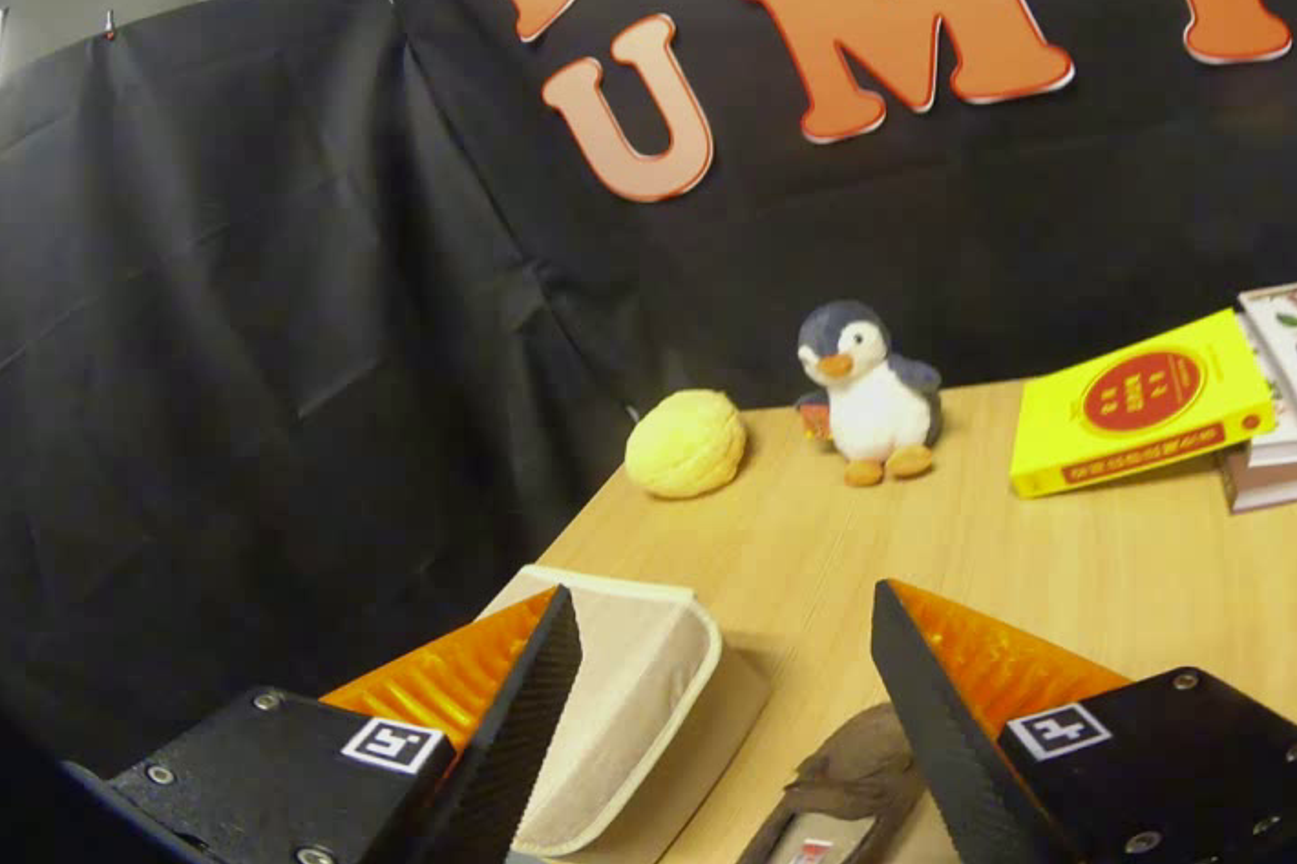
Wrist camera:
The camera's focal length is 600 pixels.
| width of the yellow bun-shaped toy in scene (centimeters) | 15.7 |
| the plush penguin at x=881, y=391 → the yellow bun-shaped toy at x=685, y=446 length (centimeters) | 26.4 |
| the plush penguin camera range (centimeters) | 67.5 |
